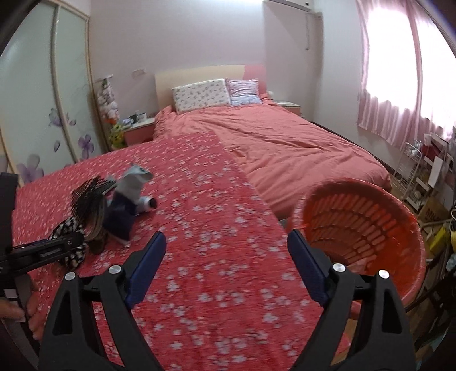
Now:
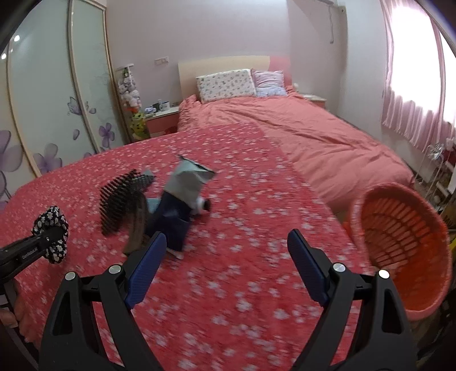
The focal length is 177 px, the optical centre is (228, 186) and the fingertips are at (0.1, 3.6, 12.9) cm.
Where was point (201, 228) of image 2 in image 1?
[147, 223]
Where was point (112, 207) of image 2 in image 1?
[81, 208]
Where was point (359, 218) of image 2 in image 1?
[301, 212]
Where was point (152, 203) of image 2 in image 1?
[109, 203]
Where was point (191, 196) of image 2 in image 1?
[135, 194]
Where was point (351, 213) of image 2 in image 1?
[295, 208]
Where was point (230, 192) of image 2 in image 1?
[176, 192]
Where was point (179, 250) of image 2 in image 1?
[127, 240]
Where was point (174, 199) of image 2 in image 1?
[122, 197]
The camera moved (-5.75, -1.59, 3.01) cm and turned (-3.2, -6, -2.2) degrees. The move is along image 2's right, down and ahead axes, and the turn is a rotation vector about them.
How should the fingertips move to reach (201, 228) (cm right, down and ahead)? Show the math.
In image 1: (147, 223)
Lens distortion: too large to triangulate
Estimated depth ~ 20.7 cm
Right of the camera ~ -3.2 cm
Down from the camera ~ 5.1 cm
Offset = (right, down, depth) - fingertips = (-3.2, 5.1, 20.7) - (0.1, 3.6, 12.9) = (-3.3, 1.5, 7.8) cm
Between the fingers? no
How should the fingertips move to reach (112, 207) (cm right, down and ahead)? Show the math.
In image 1: (81, 208)
Lens distortion: too large to triangulate
Estimated depth ~ 21.3 cm
Right of the camera ~ -16.6 cm
Down from the camera ~ 3.0 cm
Offset = (right, down, depth) - fingertips = (-16.6, 3.0, 21.3) - (0.1, 3.6, 12.9) = (-16.7, -0.6, 8.4) cm
Between the fingers? no
